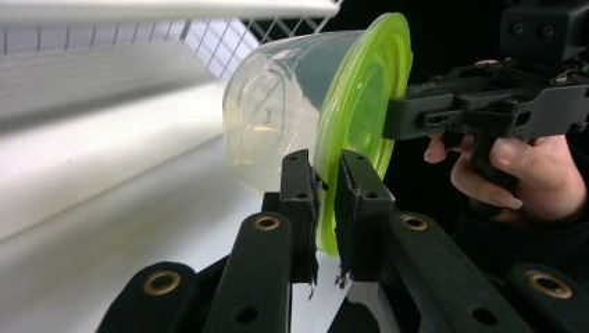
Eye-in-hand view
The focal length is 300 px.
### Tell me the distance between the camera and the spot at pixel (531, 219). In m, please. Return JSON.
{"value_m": 0.224}

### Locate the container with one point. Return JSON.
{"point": [327, 131]}

